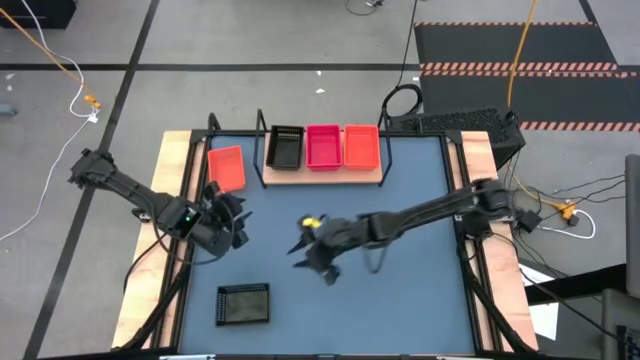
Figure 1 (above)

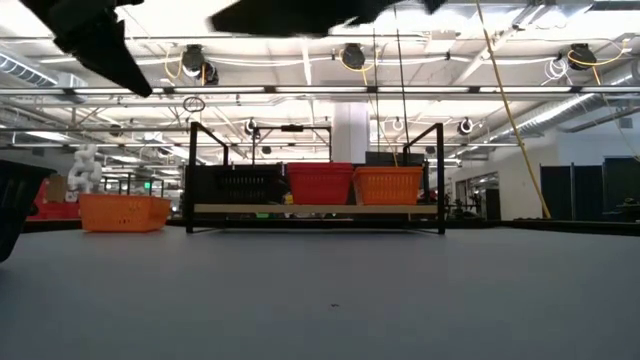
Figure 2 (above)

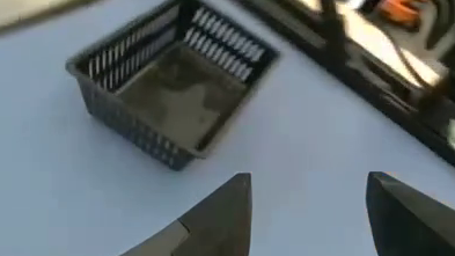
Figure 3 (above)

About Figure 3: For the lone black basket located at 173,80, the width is 119mm.
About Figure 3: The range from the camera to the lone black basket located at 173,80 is 345mm.
